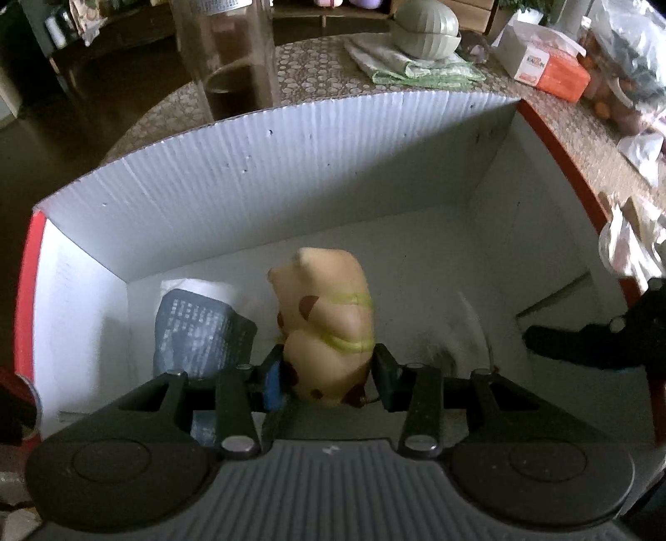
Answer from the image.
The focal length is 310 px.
- What's the distance from my viewpoint to the toy located at 329,321? A rough figure will do.
- 128 mm
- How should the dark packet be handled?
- Pinch it gently by an edge so it doesn't tear or get crushed.
- Depth of the spot at pixel 212,507 from the viewer? A rough figure will do.
- 41 mm
- How far back from the lens is the spot at pixel 339,28? A rough figure will do.
- 1216 mm
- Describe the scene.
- A gripper is over an open box with a white interior and red edges, with a beige, brown-spotted animal figure between its fingers. A dark packet with pale printing also lies in the box. Behind it is a table with a patterned cover, holding a clear container, a folded cloth and a plastic bag.
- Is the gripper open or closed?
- It is closed around an object, with its fingers held apart by it.
- What is the distance between the camera and the packet located at 196,329? A rough figure will do.
- 131 mm
